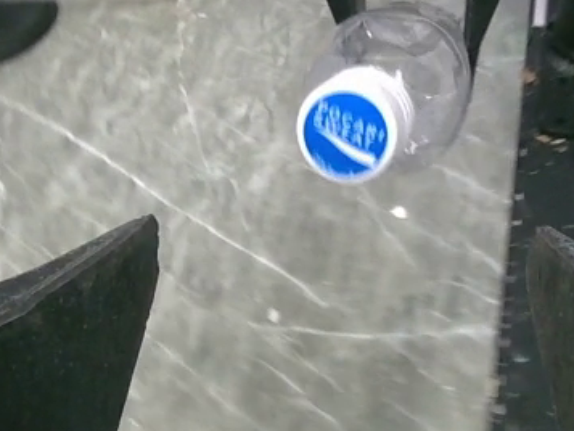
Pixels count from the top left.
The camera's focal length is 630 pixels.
If we only count the gripper's forward direction, how far is the white cap at (354, 124) from the fingertips?
About 0.039 m

